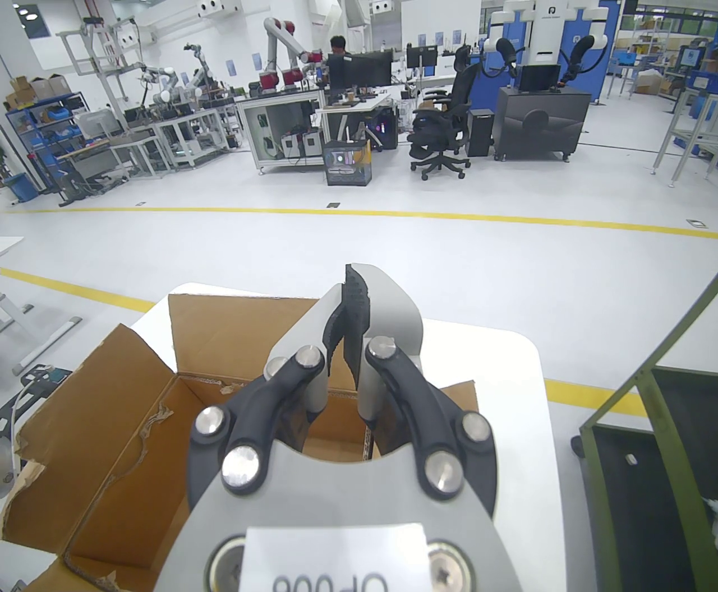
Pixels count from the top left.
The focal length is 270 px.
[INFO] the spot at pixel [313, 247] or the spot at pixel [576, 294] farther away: the spot at pixel [313, 247]
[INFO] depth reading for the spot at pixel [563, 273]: 150 cm
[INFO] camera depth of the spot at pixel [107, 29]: 394 cm
